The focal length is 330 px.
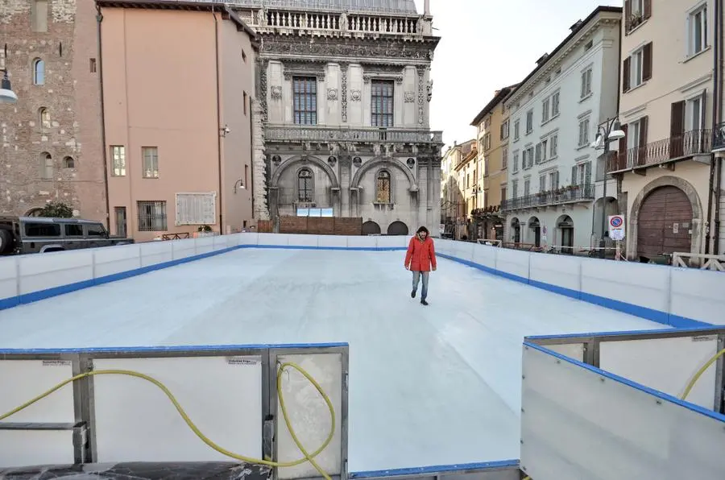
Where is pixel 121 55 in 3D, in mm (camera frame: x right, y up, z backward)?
(-16170, 12390, -22078)

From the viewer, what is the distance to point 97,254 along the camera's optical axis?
10.0 m

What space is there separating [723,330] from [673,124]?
19.4 m

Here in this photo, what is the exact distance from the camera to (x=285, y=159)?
105 ft

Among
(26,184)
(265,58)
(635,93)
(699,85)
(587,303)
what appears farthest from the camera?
(265,58)

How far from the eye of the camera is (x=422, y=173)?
33531mm

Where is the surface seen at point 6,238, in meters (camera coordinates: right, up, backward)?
(-12.23, 0.04, -11.33)

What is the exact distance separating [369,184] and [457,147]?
38157 mm

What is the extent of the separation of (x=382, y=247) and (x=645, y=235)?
51.0ft

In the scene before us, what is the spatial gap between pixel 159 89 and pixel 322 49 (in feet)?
54.2

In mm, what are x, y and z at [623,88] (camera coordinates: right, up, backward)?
(15970, 9256, -20188)

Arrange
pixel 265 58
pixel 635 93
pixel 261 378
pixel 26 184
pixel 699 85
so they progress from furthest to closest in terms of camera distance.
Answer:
pixel 265 58, pixel 26 184, pixel 635 93, pixel 699 85, pixel 261 378

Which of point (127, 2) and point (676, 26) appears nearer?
point (676, 26)

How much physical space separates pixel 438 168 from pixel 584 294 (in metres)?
26.9

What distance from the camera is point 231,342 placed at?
5.09 metres

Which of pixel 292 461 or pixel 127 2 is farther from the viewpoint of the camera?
pixel 127 2

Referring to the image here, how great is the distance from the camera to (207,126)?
22.7 m

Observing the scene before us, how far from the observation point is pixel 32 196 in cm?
2270

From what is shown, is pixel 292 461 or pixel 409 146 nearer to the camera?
pixel 292 461

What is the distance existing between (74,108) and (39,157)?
13.9 feet

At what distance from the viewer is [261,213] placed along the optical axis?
30438mm

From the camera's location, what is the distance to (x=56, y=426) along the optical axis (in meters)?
2.27

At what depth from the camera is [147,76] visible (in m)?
22.1
